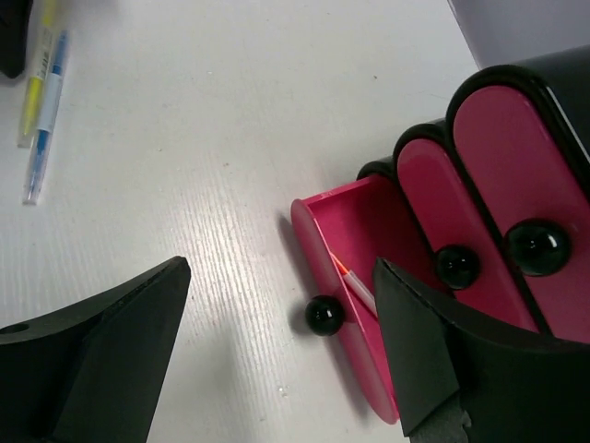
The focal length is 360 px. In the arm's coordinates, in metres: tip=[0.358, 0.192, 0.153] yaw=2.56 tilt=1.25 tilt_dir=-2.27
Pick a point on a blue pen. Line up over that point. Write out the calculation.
Blue pen: pixel (38, 163)
Going straight down, the gripper lands at: (221, 306)
Offset right in the picture: about -0.139 m
Offset up in the picture: about 0.092 m
Picture right, in the arm's axes = (cos(yaw), sin(yaw)) = (cos(2.56), sin(2.56)) = (-0.836, 0.549)
Picture up, in the arm's axes = (-sin(yaw), cos(yaw)) = (-0.549, -0.836)
Move = offset right * picture right + offset up * picture up = -0.139 * (-0.836, 0.549) + 0.092 * (-0.549, -0.836) = (0.066, -0.153) m
Goal = tip + move = (0.358, 0.192) + (0.066, -0.153) = (0.424, 0.039) m
Distance to move = sqrt(0.066^2 + (-0.153)^2) = 0.167 m
Lined up already (within 0.02 m)? 0.167 >= 0.02, so no
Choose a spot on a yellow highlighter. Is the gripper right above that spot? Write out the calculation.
Yellow highlighter: pixel (33, 97)
Going straight down, the gripper lands at: (221, 306)
Offset right in the picture: about -0.153 m
Offset up in the picture: about 0.144 m
Picture right, in the arm's axes = (cos(yaw), sin(yaw)) = (cos(2.56), sin(2.56)) = (-0.836, 0.549)
Picture up, in the arm's axes = (-sin(yaw), cos(yaw)) = (-0.549, -0.836)
Move = offset right * picture right + offset up * picture up = -0.153 * (-0.836, 0.549) + 0.144 * (-0.549, -0.836) = (0.049, -0.204) m
Goal = tip + move = (0.358, 0.192) + (0.049, -0.204) = (0.407, -0.012) m
Distance to move = sqrt(0.049^2 + (-0.204)^2) = 0.210 m
Lined up (within 0.02 m)? 0.210 >= 0.02, so no
